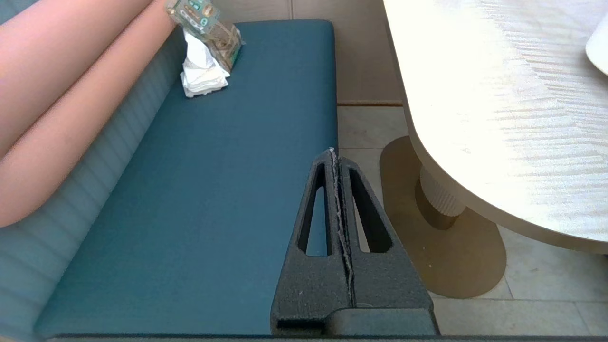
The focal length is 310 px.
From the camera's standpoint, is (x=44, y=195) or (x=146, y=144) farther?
(x=146, y=144)

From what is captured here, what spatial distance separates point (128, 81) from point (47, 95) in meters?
0.218

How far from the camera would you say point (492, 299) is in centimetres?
98.5

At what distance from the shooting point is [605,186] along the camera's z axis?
0.312 meters

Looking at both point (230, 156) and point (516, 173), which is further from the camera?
point (230, 156)

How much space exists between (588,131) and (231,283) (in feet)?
1.891

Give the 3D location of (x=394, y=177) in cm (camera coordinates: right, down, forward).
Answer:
(38.2, 1.4, 129.9)

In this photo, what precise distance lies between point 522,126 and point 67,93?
0.759 metres

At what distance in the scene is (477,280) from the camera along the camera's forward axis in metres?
1.008

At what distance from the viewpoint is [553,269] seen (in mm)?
1039

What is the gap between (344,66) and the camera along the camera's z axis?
5.070 ft

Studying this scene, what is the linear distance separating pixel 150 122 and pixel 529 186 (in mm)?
927

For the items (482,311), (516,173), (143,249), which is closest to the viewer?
(516,173)

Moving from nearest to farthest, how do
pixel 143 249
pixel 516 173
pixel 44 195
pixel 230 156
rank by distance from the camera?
pixel 516 173 → pixel 44 195 → pixel 143 249 → pixel 230 156

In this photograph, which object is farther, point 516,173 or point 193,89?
point 193,89

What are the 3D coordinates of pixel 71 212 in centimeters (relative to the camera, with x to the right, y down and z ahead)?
(-48.9, 8.1, 64.2)

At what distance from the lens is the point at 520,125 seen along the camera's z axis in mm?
374

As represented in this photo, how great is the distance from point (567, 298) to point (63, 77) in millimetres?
1477

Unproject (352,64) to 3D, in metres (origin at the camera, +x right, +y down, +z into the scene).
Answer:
(0.241, -0.544, 1.537)

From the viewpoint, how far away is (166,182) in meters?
0.750

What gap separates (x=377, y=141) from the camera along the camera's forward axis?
4.910ft

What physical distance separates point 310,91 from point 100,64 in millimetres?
552

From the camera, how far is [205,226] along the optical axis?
2.154 ft
